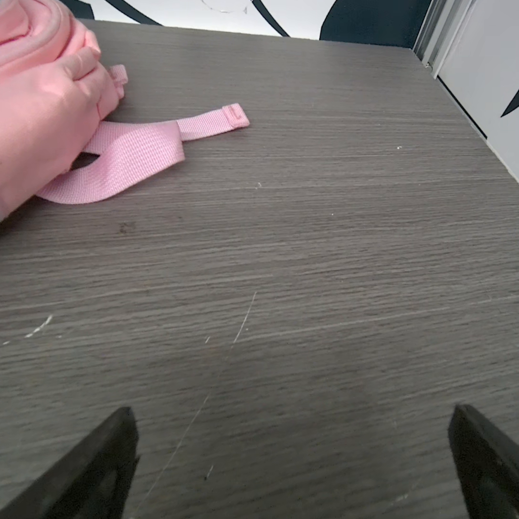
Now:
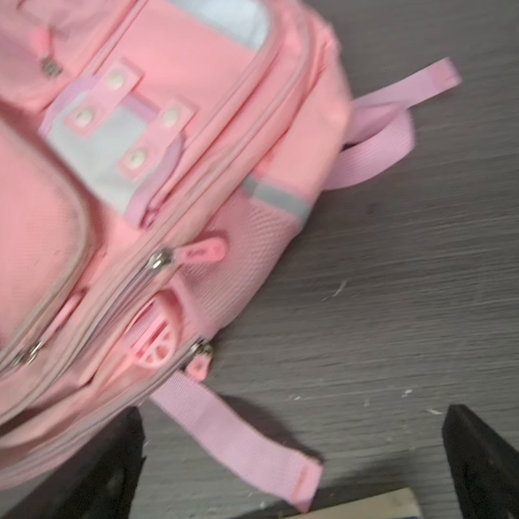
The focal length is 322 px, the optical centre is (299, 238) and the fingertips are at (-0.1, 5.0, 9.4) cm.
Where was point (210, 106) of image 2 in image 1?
out of view
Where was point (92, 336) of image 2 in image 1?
out of view
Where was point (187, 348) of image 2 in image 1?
out of view
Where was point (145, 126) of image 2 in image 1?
out of view
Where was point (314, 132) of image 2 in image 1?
[15, 98]
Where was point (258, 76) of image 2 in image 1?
out of view
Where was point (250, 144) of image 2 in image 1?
out of view
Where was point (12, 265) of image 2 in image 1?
out of view
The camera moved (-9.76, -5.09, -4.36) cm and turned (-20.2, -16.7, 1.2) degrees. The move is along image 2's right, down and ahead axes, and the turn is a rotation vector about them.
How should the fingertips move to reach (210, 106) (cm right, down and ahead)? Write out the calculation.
Match in image 1: out of view, so can't triangulate
Depth ~ 20.2 cm
Right of the camera ~ -5.6 cm
Down from the camera ~ -7.8 cm
Offset = (right, down, depth) - fingertips = (-5.6, -7.8, 20.2) - (-0.1, 5.0, 9.4) = (-5.5, -12.8, 10.8) cm
Would the fingertips close on that exact spot? no
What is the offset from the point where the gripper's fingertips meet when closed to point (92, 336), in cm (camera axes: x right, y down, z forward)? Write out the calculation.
Match in image 1: out of view, so can't triangulate
Depth ~ 18.2 cm
Right of the camera ~ -11.7 cm
Down from the camera ~ 5.2 cm
Offset = (right, down, depth) - fingertips = (-11.7, 5.2, 18.2) - (-0.1, 5.0, 9.4) = (-11.6, 0.2, 8.8) cm
Would the fingertips close on that exact spot? no
